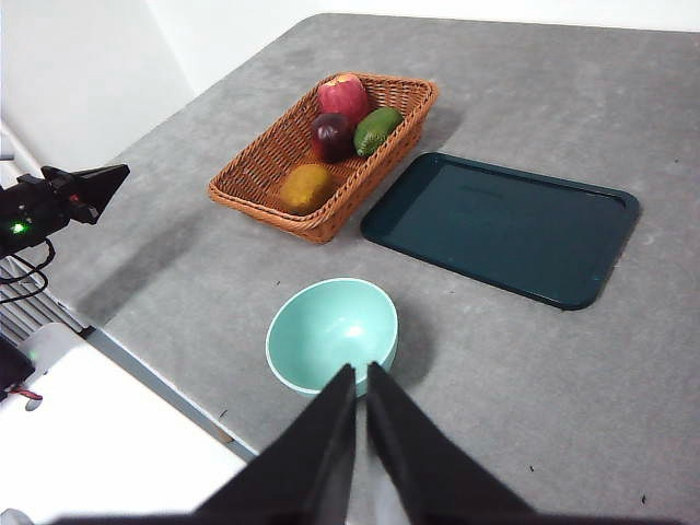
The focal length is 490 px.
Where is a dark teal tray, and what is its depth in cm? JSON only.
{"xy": [543, 237], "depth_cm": 50.7}
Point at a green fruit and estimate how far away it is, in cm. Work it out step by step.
Location: (373, 130)
Edges: (356, 149), (392, 107)
Apparent span = √((392 - 356)² + (149 - 107)²) = 55 px
Real span ≈ 7.3 cm
Depth = focal length · real span / apparent span = 490 · 7.3 / 55 = 65.0 cm
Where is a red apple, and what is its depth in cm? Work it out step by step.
Location: (341, 95)
Edges: (324, 112), (364, 92)
Apparent span = √((364 - 324)² + (112 - 92)²) = 45 px
Real span ≈ 6.1 cm
Depth = focal length · real span / apparent span = 490 · 6.1 / 45 = 66.4 cm
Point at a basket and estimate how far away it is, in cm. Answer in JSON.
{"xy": [246, 186], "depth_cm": 65.1}
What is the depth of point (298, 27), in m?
1.058
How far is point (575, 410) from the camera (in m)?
0.389
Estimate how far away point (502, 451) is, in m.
0.382
